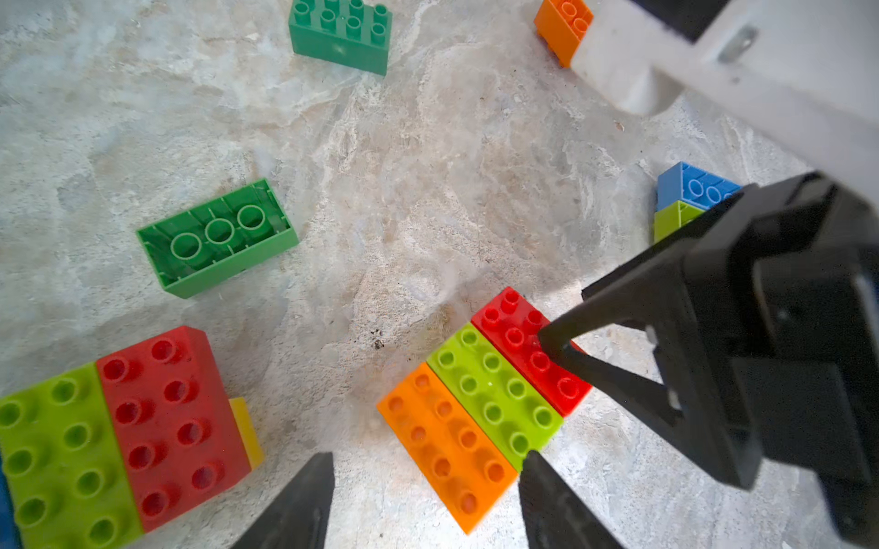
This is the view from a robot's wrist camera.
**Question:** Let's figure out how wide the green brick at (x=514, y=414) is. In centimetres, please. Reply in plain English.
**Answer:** The breadth of the green brick at (x=514, y=414) is about 2.9 cm.

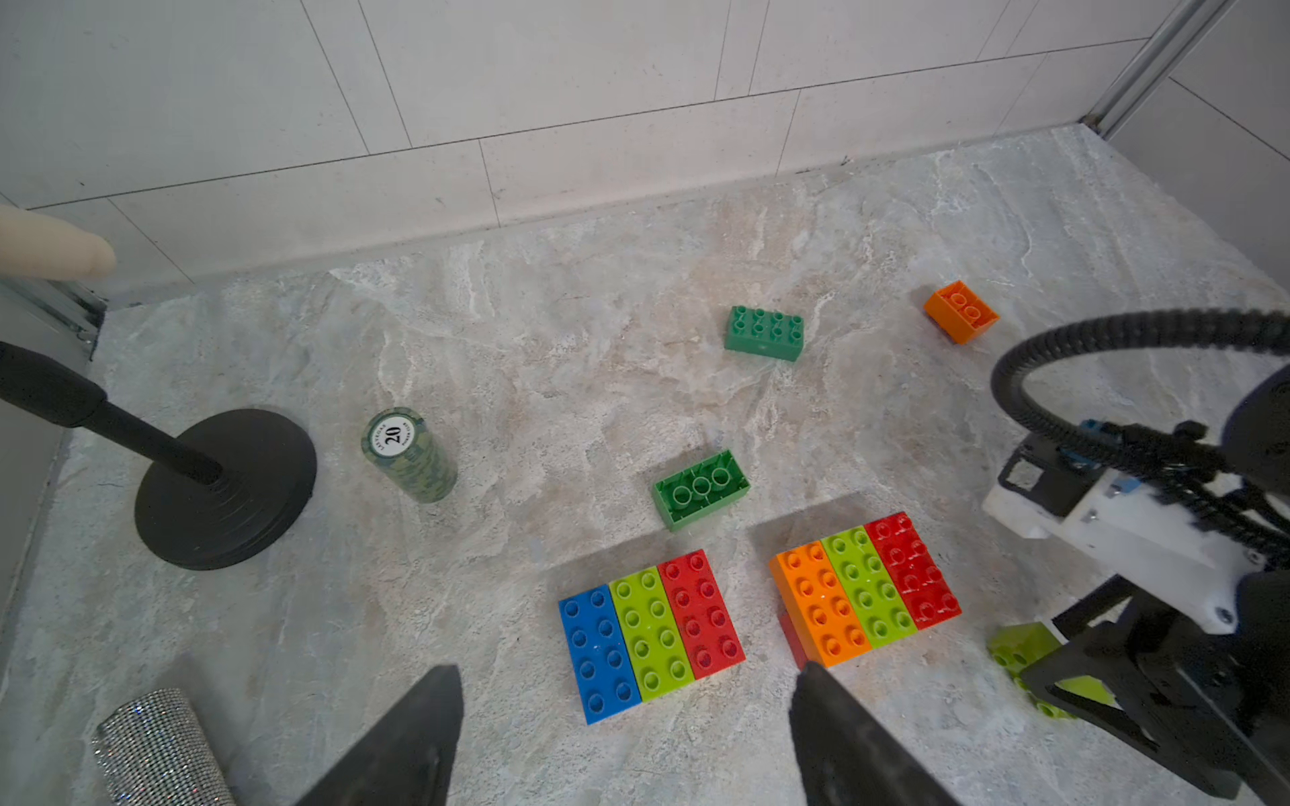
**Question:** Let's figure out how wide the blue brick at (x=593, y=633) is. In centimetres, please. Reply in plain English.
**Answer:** The breadth of the blue brick at (x=593, y=633) is about 3.0 cm.

